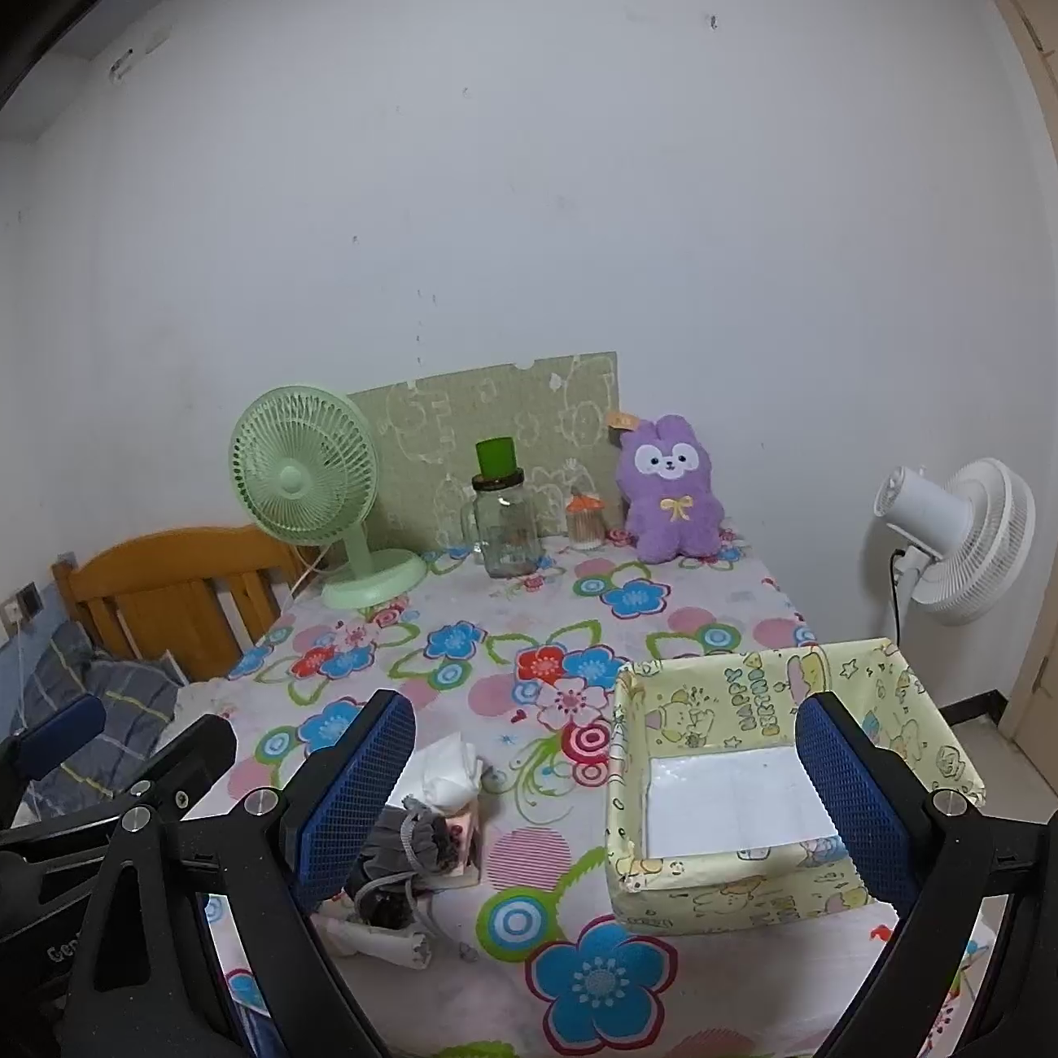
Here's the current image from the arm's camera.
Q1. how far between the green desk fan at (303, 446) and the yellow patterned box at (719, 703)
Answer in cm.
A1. About 53 cm, straight-line.

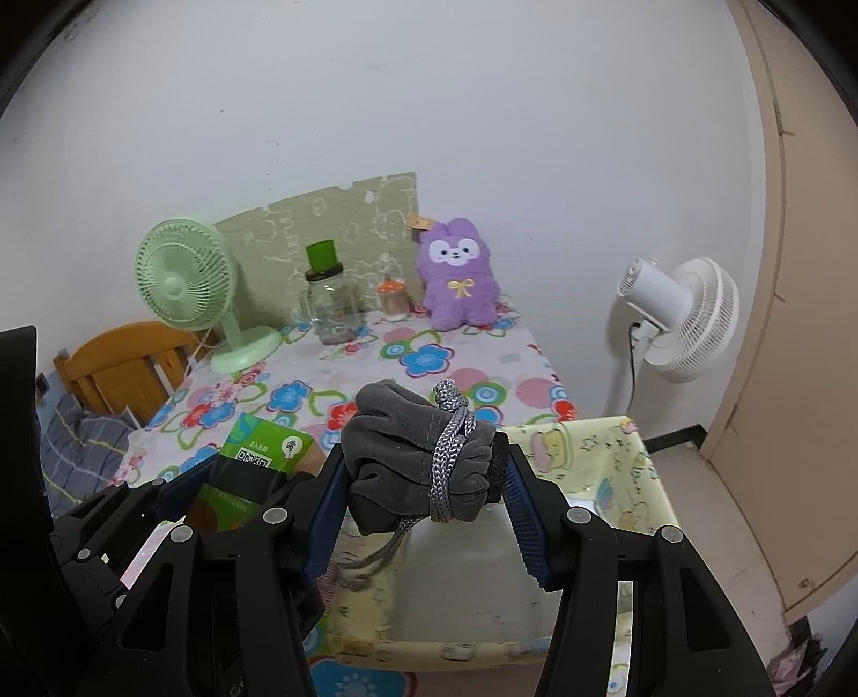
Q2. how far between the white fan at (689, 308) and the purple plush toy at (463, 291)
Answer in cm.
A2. About 47 cm, straight-line.

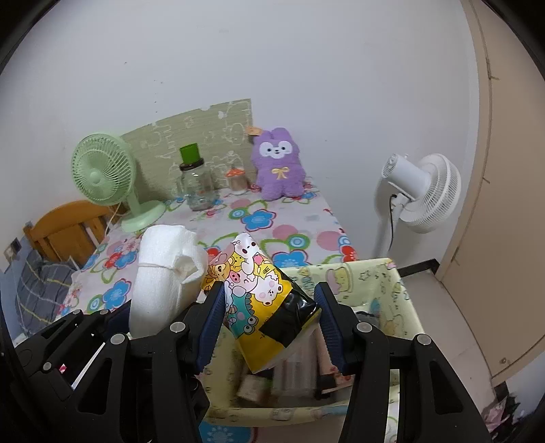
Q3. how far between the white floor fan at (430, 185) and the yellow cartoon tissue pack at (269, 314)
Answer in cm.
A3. About 67 cm, straight-line.

